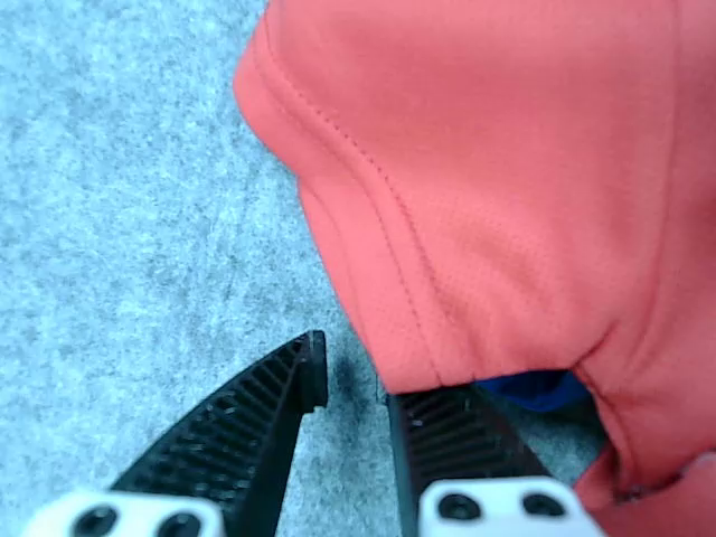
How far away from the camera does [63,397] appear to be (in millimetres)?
147

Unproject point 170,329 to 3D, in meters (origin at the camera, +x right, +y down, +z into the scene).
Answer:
(-0.048, 0.019, 0.142)

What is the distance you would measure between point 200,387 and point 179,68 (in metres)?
0.090

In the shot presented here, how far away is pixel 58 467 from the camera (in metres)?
0.146

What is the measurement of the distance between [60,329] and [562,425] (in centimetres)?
13.7

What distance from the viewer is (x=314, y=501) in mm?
132

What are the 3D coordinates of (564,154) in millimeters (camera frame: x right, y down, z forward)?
(32, -16, 76)

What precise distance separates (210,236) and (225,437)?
0.067 meters

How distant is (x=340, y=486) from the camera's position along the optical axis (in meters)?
0.131

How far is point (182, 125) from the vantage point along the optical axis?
0.144 metres

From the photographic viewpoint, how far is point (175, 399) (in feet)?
0.463

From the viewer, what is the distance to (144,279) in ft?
0.472

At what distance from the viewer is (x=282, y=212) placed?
138mm

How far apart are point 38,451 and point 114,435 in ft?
0.082

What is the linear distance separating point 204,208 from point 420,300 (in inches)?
3.15

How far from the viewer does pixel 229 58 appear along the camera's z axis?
0.143m

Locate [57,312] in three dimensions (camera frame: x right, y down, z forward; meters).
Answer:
(-0.083, 0.014, 0.148)
